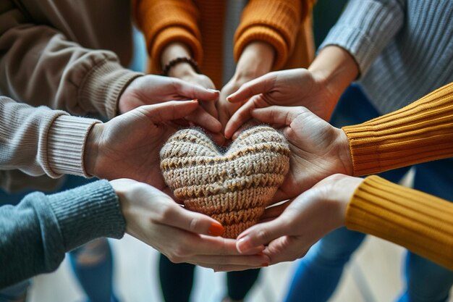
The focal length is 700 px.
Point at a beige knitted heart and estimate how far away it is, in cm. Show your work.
Position in the image: (226, 174)
Opposite edges: (162, 172), (284, 177)
Span in pixels = √((284 − 162)² + (177 − 172)²) = 122 px
Real span ≈ 13.8 cm
Depth = focal length × real span ÷ span in pixels = 700 × 13.8 ÷ 122 = 79.2 cm
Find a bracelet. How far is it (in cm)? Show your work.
Position in the image: (180, 61)
Opposite edges: (162, 68), (197, 63)
Span in pixels = √((197 − 162)² + (68 − 63)²) = 35 px
Real span ≈ 4.7 cm
Depth = focal length × real span ÷ span in pixels = 700 × 4.7 ÷ 35 = 94.0 cm
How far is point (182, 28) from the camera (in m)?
0.942
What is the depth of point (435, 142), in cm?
81.1
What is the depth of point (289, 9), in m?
0.947
